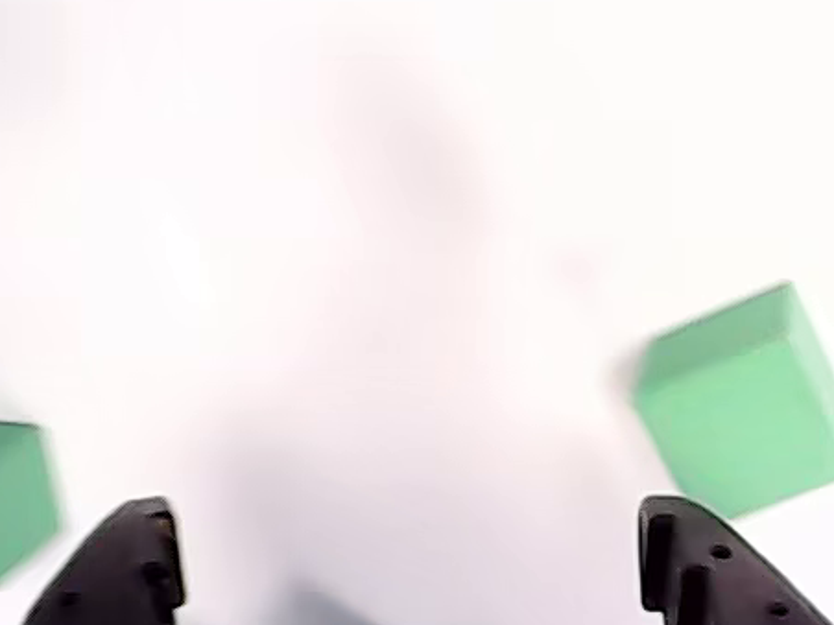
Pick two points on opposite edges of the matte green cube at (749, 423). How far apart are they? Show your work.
Real size ≈ 2.7 cm
Opposite edges: (703, 317), (783, 499)
Size in the image = √((783 - 703)² + (499 - 317)²) = 199 px
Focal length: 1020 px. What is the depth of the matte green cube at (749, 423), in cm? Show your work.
Depth = focal length · real size / size in the image = 1020 · 2.7 / 199 = 13.8 cm
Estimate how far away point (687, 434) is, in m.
0.13
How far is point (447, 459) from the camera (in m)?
0.16
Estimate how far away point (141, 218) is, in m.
0.16
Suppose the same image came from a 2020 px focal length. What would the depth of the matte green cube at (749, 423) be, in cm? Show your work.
Depth = focal length · real size / size in the image = 2020 · 2.7 / 199 = 27.4 cm
